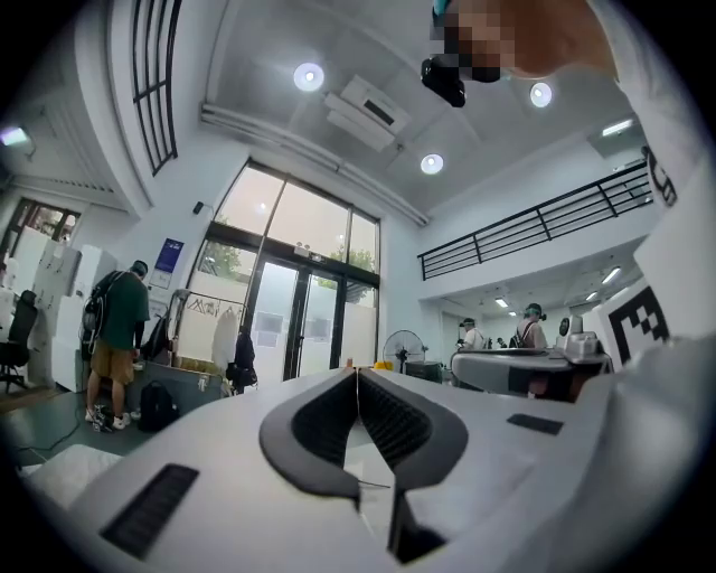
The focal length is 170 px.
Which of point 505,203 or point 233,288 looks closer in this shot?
point 233,288

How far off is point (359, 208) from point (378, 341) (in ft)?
10.688

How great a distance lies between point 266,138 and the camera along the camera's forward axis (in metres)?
2.386

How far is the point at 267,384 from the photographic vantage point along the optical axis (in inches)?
84.85

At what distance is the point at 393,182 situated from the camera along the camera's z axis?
433.6 cm

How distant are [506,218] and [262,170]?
5.153 metres

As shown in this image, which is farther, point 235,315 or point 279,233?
point 279,233

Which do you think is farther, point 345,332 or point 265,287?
point 345,332

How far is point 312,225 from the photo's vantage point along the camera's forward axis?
3.246m

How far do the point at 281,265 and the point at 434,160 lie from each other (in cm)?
389.1

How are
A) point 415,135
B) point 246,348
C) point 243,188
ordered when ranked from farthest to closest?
point 415,135 > point 243,188 > point 246,348

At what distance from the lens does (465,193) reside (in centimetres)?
375.7

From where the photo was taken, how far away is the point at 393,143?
3257mm

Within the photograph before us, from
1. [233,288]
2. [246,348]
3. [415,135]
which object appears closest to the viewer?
[246,348]

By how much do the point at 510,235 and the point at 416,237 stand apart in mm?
2558

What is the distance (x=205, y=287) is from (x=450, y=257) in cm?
479.9

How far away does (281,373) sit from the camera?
2305mm

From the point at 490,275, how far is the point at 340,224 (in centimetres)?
333.7

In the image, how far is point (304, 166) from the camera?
2.958 metres

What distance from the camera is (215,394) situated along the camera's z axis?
4.106 ft

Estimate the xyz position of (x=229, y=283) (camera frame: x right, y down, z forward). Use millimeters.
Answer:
(-1869, -18, 2162)

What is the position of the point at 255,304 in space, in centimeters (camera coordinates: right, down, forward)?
(-153.0, 30.6, 234.3)

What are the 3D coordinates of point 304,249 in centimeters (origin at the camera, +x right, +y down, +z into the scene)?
(-93.3, -65.8, 296.8)
